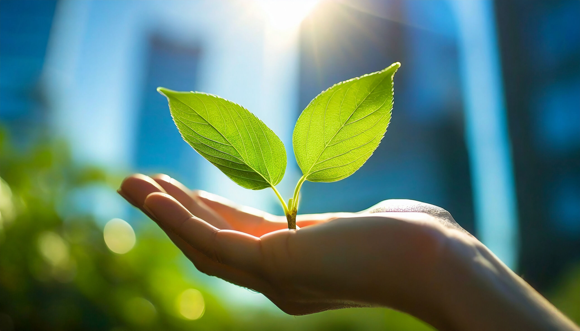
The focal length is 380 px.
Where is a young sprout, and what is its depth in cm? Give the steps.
Location: (314, 133)
Edge pixels: (185, 140), (387, 125)
Size in the image = sqrt((387 - 185)^2 + (140 - 125)^2) = 203 px
Actual size: about 9.9 cm
Depth = focal length * actual size / size in the image = 380 * 9.9 / 203 = 18.5 cm
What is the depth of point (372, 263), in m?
0.17
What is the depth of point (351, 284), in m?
0.17
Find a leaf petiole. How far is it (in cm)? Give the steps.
Location: (296, 194)
Edge pixels: (291, 210), (303, 175)
Size in the image = sqrt((303 - 291)^2 + (210 - 175)^2) = 37 px
Actual size: about 1.9 cm
Depth = focal length * actual size / size in the image = 380 * 1.9 / 37 = 19.5 cm
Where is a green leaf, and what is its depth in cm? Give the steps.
Location: (229, 137)
Edge pixels: (158, 87), (282, 177)
Size in the image = sqrt((282 - 158)^2 + (177 - 87)^2) = 153 px
Actual size: about 7.5 cm
Depth = focal length * actual size / size in the image = 380 * 7.5 / 153 = 18.6 cm
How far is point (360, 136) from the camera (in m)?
0.19
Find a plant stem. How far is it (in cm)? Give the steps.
Location: (291, 204)
Edge pixels: (288, 228), (302, 175)
Size in the image = sqrt((302 - 288)^2 + (228 - 175)^2) = 55 px
Actual size: about 2.8 cm
Depth = focal length * actual size / size in the image = 380 * 2.8 / 55 = 19.3 cm
